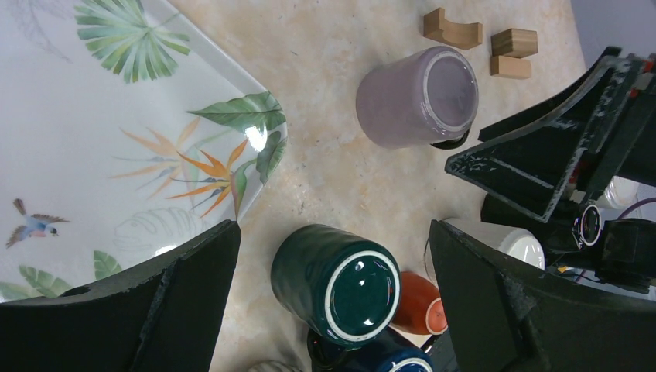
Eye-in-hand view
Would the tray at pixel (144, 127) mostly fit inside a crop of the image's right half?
no
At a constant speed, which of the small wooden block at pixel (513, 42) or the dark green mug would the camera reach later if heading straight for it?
the small wooden block
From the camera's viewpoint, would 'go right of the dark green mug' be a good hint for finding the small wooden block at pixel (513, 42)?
yes
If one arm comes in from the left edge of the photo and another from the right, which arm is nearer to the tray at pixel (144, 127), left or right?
left
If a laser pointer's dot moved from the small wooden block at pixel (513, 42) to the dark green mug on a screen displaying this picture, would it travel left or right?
left
